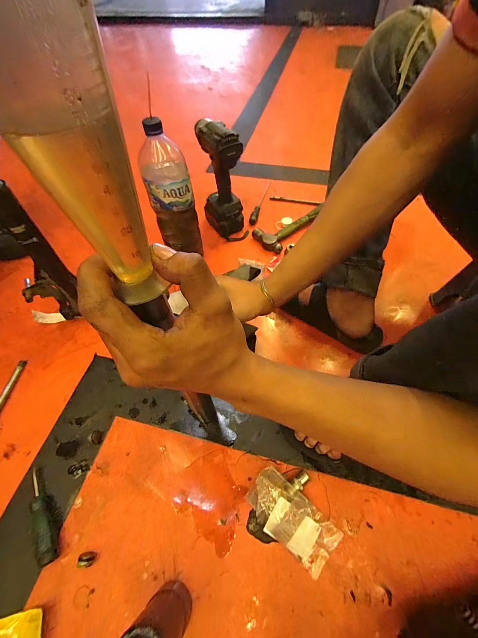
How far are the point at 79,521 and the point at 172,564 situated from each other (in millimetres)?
158

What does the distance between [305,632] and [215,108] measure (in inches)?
73.84

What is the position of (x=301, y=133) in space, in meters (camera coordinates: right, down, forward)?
(0.271, -0.798, 1.116)

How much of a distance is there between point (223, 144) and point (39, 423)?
656 mm

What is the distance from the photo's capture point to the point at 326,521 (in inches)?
14.92

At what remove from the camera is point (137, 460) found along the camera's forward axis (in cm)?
44.4

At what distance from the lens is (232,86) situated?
1.491 m

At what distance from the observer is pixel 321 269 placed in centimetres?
35.2

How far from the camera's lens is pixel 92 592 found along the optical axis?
356 millimetres

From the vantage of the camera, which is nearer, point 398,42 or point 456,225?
point 398,42

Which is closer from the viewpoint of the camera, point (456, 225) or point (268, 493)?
point (268, 493)

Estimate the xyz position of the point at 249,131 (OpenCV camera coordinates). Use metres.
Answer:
(0.055, -0.998, 1.377)

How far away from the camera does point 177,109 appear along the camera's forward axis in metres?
1.377

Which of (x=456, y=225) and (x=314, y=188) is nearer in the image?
(x=456, y=225)

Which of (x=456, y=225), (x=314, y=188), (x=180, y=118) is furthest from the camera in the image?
(x=180, y=118)

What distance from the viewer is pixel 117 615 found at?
0.342m

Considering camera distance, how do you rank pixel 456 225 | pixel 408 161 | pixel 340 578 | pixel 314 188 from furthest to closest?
pixel 314 188 → pixel 456 225 → pixel 340 578 → pixel 408 161

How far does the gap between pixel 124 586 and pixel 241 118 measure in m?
1.742

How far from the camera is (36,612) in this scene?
345mm

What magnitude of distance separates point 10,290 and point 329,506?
2.769 feet

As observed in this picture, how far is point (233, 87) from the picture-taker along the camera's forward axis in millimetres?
1486

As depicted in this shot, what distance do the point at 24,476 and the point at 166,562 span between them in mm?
281

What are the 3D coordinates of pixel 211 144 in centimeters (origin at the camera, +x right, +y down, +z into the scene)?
(-5.8, -37.5, 55.7)
